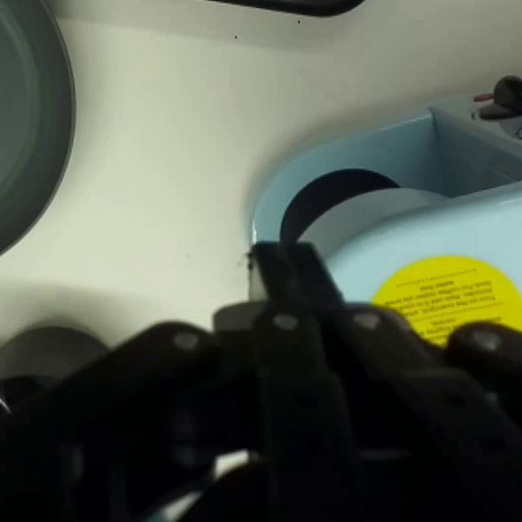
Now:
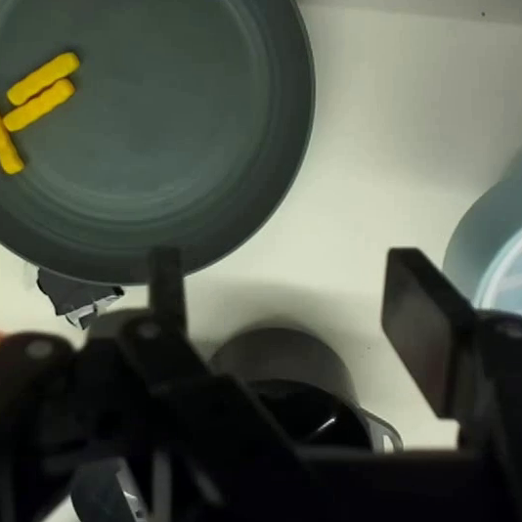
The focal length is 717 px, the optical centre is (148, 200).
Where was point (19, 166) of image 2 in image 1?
out of view
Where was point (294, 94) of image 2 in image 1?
[60, 104]
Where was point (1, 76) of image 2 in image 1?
out of view
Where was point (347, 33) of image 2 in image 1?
[113, 49]
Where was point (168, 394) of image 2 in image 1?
on the gripper
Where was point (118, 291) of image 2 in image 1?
out of view
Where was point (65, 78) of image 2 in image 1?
out of view
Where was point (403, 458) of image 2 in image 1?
on the gripper
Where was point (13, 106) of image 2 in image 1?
out of view
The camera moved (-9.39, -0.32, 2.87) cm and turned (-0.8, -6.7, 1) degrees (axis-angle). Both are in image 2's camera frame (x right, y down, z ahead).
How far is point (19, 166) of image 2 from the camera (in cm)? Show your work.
In image 1: out of view, so can't triangulate
Depth by eye ≈ 49.1 cm
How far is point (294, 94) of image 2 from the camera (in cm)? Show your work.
In image 1: (60, 104)
Lens distortion: small
With the camera's turn undone = (60, 104) rotated by (0.8, 6.7, -1) degrees = (142, 95)
Parallax in x = 142 - 294 = -152 px
Pixels from centre = 142 - 148 = -6 px
Depth = (focal length * move right - pixels from centre * move ahead) / parallax = (717 * (-9.39) - (-6) * 2.87) / (-152) = (-6732.63 - (-17.22)) / (-152) = -6715.41 / (-152) = 44.2 cm
